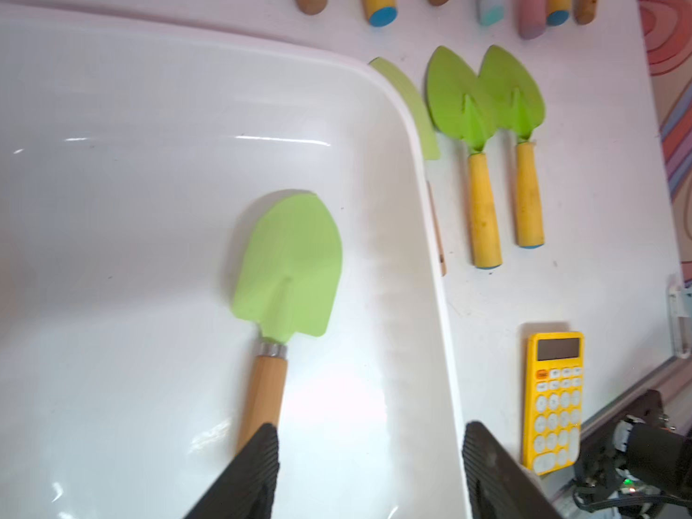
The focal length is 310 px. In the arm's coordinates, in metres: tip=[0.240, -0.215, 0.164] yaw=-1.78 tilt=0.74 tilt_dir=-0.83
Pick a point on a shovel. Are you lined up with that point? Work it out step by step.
Shovel: at (282, 290)
Spot straight below the gripper: (282, 368)
Offset right in the image ≈ 0.001 m
Offset up in the image ≈ 0.047 m
Image right, in the arm's axes = (cos(yaw), sin(yaw)) = (cos(-1.78), sin(-1.78)) = (-0.208, -0.978)
Image up, in the arm's axes = (-sin(yaw), cos(yaw)) = (0.978, -0.208)
Move = offset right × image right + offset up × image up = 0.001 × (-0.208, -0.978) + 0.047 × (0.978, -0.208) = (0.046, -0.011) m
New position = tip + move = (0.240, -0.215) + (0.046, -0.011) = (0.286, -0.226) m
Distance to move = √(0.046² + (-0.011)²) = 0.047 m
Lined up (within 0.02 m)? 0.047 ≥ 0.02, so no
